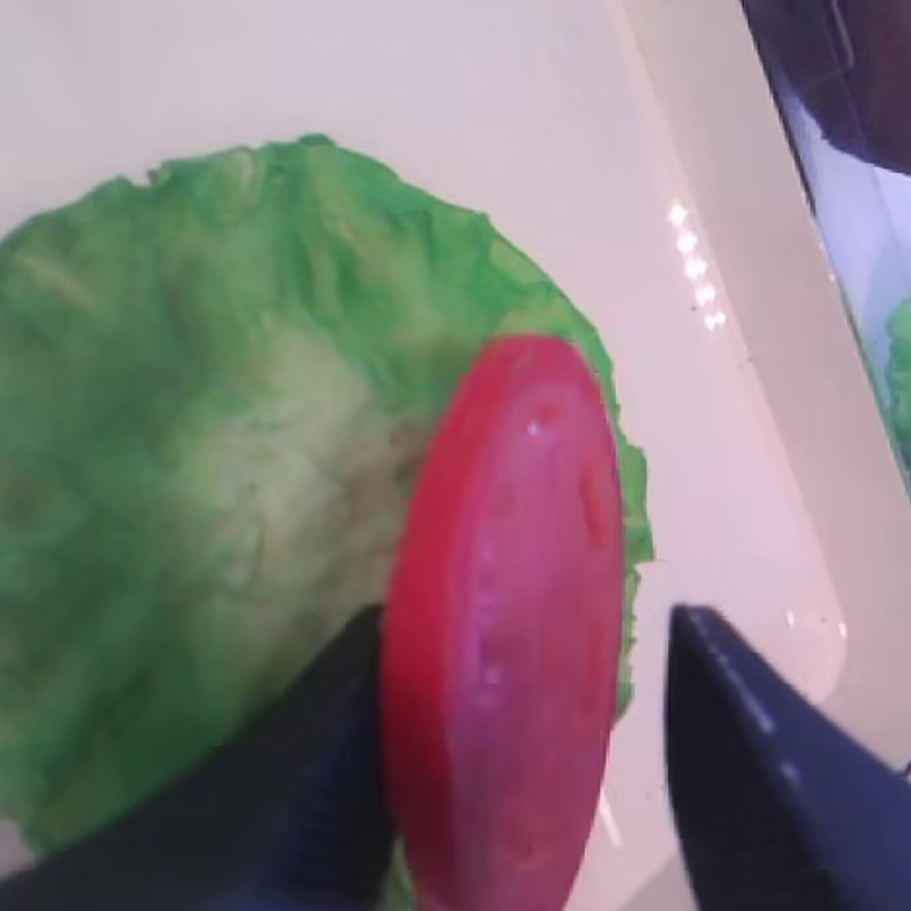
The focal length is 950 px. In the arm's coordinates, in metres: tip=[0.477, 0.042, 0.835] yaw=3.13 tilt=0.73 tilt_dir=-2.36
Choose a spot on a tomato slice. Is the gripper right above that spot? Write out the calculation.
Tomato slice: pixel (504, 760)
Going straight down, the gripper lands at: (542, 642)
Error right in the image ≈ -0.011 m
Error up in the image ≈ -0.011 m
Image right, in the arm's axes = (cos(yaw), sin(yaw)) = (cos(3.13), sin(3.13)) = (-1.000, 0.012)
Image up, in the arm's axes = (-sin(yaw), cos(yaw)) = (-0.012, -1.000)
Move = error right * image right + error up * image up = -0.011 * (-1.000, 0.012) + (-0.011) * (-0.012, -1.000) = (0.011, 0.011) m
Goal = tip + move = (0.477, 0.042) + (0.011, 0.011) = (0.488, 0.053) m
Distance to move = sqrt(0.011^2 + 0.011^2) = 0.016 m
Lined up (within 0.02 m)? 0.016 < 0.02, so yes
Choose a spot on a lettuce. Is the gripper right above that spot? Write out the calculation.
Lettuce: pixel (162, 527)
Going straight down, the gripper lands at: (542, 642)
Error right in the image ≈ -0.039 m
Error up in the image ≈ 0.016 m
Image right, in the arm's axes = (cos(yaw), sin(yaw)) = (cos(3.13), sin(3.13)) = (-1.000, 0.012)
Image up, in the arm's axes = (-sin(yaw), cos(yaw)) = (-0.012, -1.000)
Move = error right * image right + error up * image up = -0.039 * (-1.000, 0.012) + 0.016 * (-0.012, -1.000) = (0.039, -0.016) m
Goal = tip + move = (0.477, 0.042) + (0.039, -0.016) = (0.516, 0.026) m
Distance to move = sqrt(0.039^2 + (-0.016)^2) = 0.042 m
Lined up (within 0.02 m)? 0.042 >= 0.02, so no
